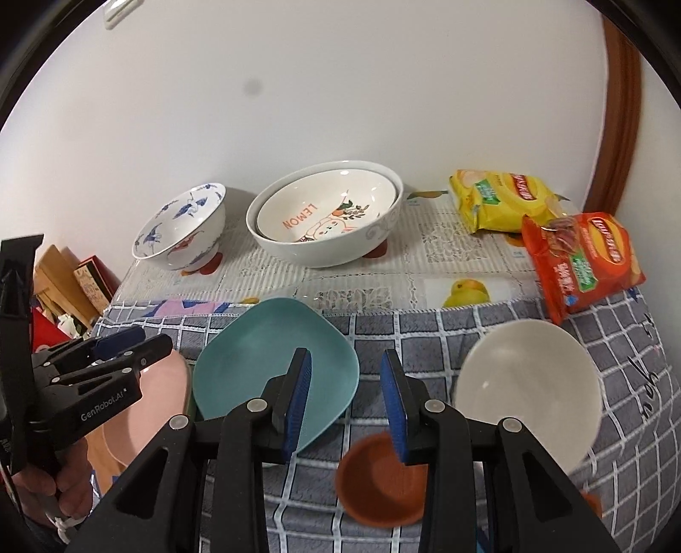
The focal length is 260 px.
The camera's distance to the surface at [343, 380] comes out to 20.1 cm.
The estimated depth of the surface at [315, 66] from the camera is 26.0 cm.
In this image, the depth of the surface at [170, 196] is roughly 40.6 cm.
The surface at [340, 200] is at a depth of 37.6 cm.
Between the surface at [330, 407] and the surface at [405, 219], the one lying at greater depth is the surface at [405, 219].
